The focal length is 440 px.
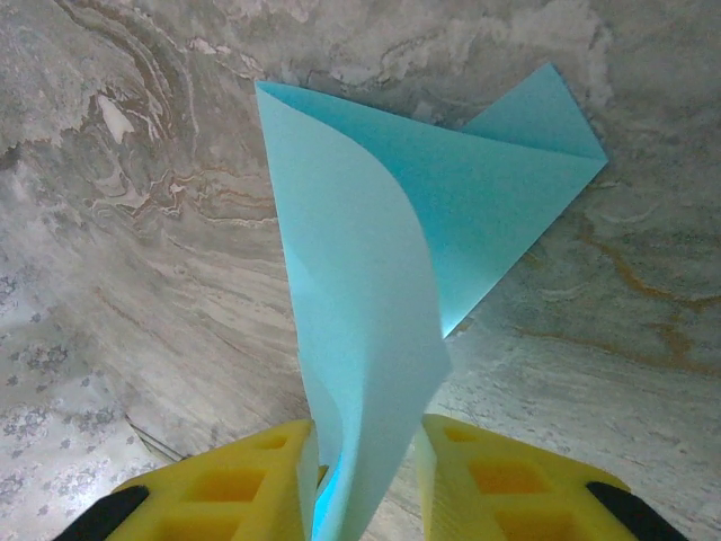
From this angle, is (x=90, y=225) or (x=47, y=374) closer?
(x=90, y=225)

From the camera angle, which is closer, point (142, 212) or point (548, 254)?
point (548, 254)

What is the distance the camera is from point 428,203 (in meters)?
0.093

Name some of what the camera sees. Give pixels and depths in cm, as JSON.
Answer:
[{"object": "paper", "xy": [451, 214], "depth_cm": 9.1}]

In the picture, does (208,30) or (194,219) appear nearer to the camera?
(208,30)

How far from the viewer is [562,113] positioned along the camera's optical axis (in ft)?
0.233

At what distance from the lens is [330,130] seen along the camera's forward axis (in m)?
0.098

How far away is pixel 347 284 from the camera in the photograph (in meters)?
0.110

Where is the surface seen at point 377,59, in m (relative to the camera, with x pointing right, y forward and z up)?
(0.003, 0.087, 0.042)

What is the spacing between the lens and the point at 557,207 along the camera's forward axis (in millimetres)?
79

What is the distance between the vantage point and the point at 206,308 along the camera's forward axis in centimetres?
21.6

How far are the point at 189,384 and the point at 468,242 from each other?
283mm

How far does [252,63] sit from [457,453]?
99 mm

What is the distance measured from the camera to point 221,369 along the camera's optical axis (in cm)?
25.3

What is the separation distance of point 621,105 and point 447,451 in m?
0.061

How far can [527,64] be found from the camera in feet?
0.231

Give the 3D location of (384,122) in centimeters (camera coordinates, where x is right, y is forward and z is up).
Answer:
(0.5, 9.1, 3.1)

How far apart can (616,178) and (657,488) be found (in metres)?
0.076
